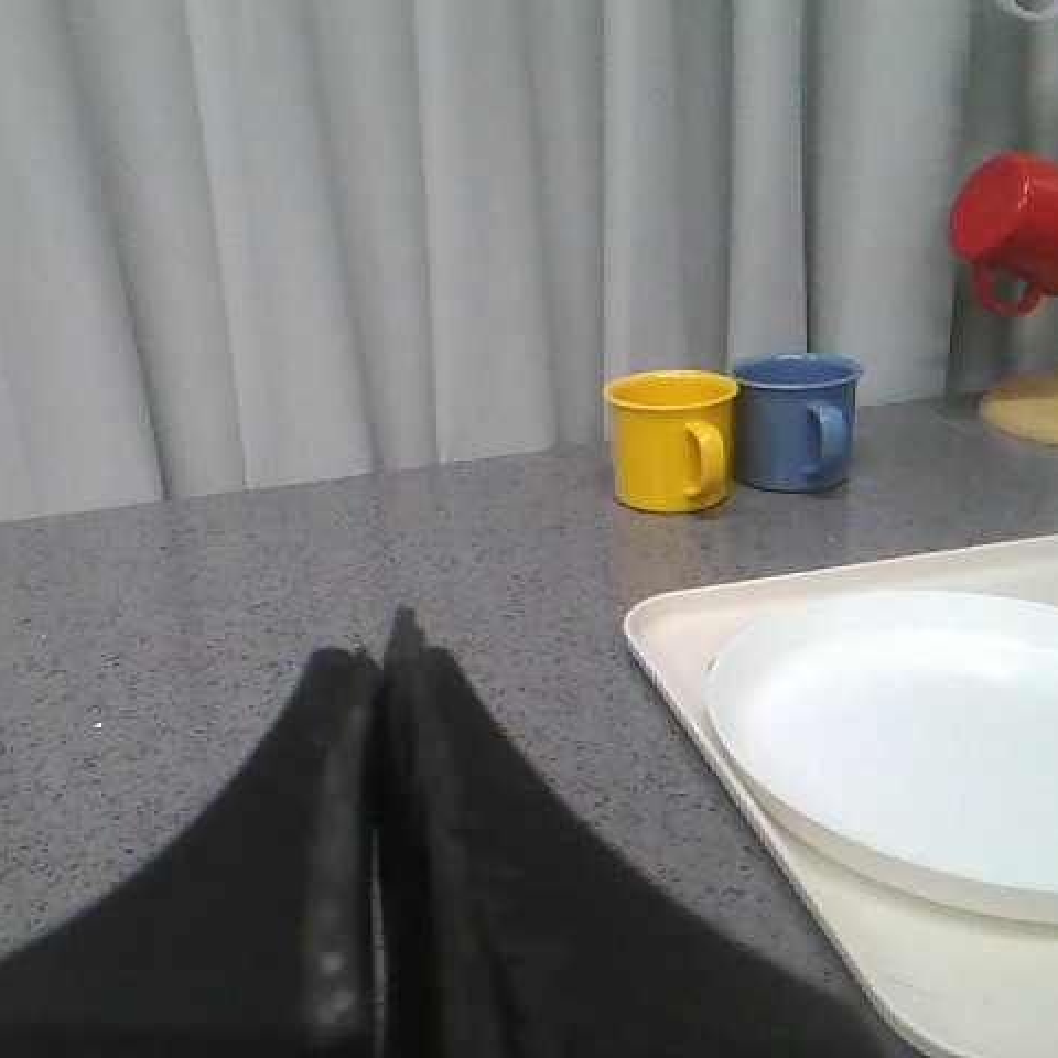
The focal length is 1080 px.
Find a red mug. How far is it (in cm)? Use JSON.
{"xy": [1017, 225], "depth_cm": 64.5}
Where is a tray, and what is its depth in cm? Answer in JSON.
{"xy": [968, 986], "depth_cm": 30.5}
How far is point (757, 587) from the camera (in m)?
0.522
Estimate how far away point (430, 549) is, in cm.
63.5
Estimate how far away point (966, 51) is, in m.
0.723
